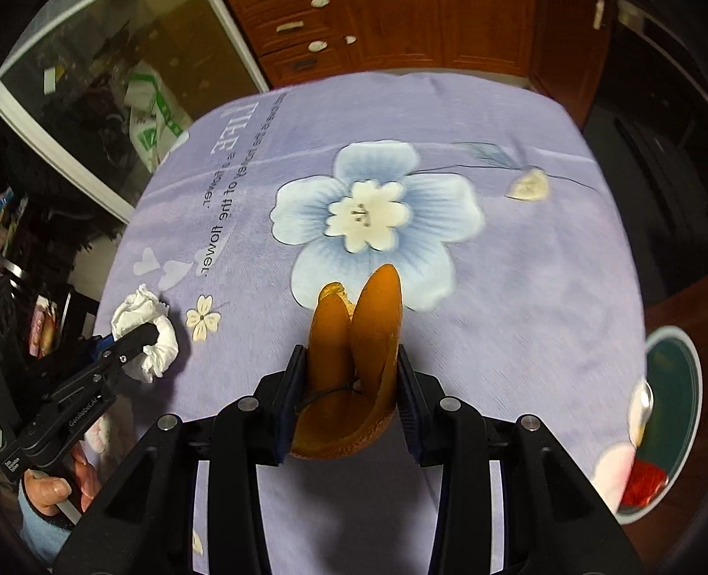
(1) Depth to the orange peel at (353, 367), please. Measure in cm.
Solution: 10.5 centimetres
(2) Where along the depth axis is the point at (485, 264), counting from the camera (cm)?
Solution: 17.1 centimetres
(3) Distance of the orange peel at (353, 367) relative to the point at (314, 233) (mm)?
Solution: 130 millimetres
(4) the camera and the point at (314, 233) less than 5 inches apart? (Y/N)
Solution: N
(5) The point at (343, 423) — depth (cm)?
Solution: 9.3 centimetres
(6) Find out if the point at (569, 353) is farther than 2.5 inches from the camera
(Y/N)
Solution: Y
